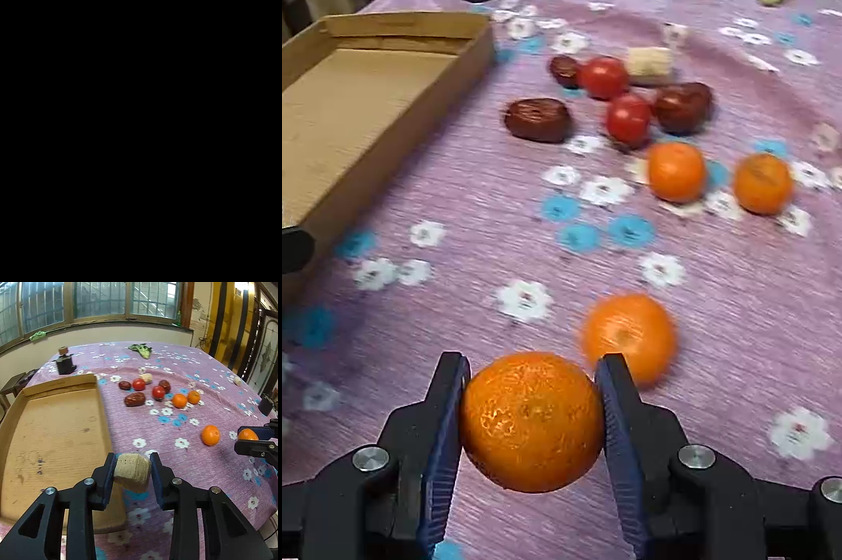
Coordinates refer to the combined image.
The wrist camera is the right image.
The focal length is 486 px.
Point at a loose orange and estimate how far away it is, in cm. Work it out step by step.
Location: (629, 336)
Edge pixels: (587, 315), (676, 355)
Apparent size = sqrt((676 - 587)^2 + (355 - 315)^2) = 98 px
True size ≈ 3.8 cm
Depth = focal length * true size / apparent size = 486 * 3.8 / 98 = 18.8 cm
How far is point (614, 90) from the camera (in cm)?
30.9
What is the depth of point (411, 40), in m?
0.401
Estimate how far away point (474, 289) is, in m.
0.232
